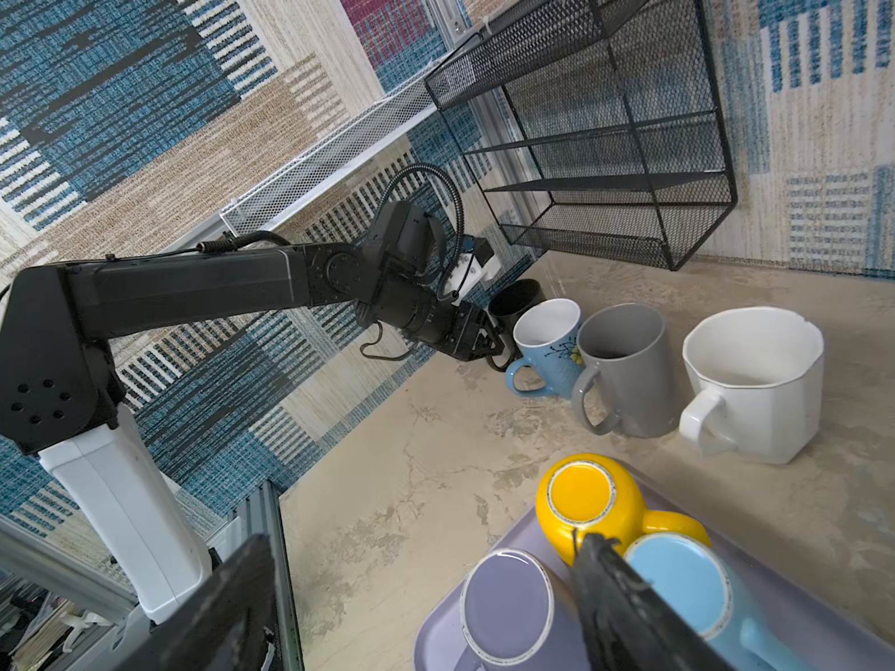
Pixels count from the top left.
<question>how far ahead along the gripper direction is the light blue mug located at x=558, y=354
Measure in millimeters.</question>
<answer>323 mm</answer>
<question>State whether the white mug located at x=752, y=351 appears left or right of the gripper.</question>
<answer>Right</answer>
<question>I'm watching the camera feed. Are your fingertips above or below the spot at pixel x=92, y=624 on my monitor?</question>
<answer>Above</answer>
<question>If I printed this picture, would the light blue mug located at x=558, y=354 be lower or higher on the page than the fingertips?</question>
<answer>Higher</answer>
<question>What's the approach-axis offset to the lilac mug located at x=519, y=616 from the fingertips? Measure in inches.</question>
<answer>3.9 in</answer>
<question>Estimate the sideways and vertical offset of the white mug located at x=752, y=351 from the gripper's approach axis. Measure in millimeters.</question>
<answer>285 mm to the right; 70 mm down</answer>
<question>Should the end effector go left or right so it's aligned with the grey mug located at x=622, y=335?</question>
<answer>Right</answer>
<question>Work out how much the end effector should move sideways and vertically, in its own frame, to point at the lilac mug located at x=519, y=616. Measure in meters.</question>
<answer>0.070 m to the right; 0.200 m down</answer>
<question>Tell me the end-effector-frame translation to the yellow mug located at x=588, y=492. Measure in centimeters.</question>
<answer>12.8 cm to the right; 14.4 cm down; 15.1 cm forward</answer>
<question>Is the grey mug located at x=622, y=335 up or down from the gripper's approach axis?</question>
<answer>Down</answer>
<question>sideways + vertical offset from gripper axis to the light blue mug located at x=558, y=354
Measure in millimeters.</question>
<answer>157 mm to the right; 126 mm down</answer>
